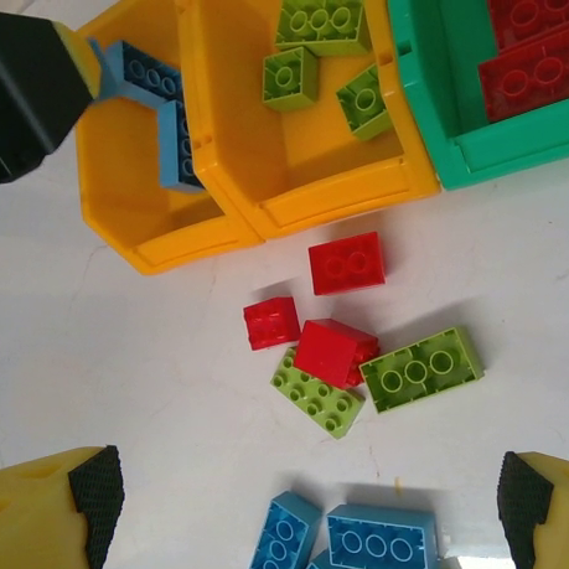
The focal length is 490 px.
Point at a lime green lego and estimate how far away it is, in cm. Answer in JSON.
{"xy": [329, 405], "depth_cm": 32.2}
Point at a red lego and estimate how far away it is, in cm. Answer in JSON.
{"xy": [332, 352], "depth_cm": 29.7}
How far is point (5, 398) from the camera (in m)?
0.550
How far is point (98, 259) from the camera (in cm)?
46.3
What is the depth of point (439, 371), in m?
0.273
